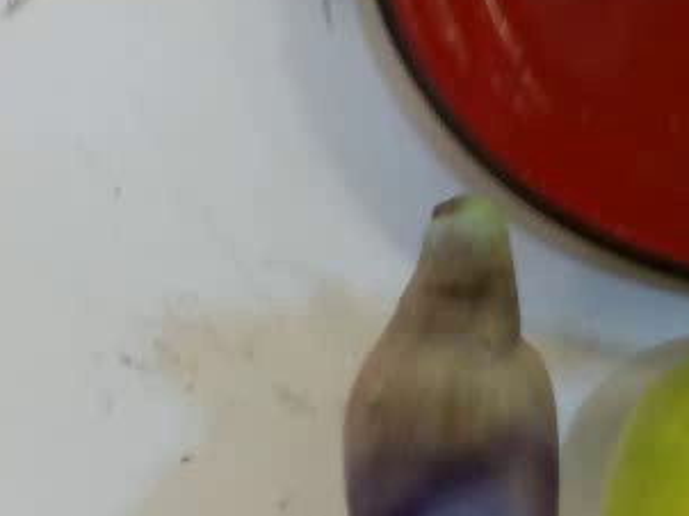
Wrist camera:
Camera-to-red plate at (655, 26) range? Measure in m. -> 0.402
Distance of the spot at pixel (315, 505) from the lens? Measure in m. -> 0.399
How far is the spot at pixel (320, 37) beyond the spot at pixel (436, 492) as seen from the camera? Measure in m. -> 0.265
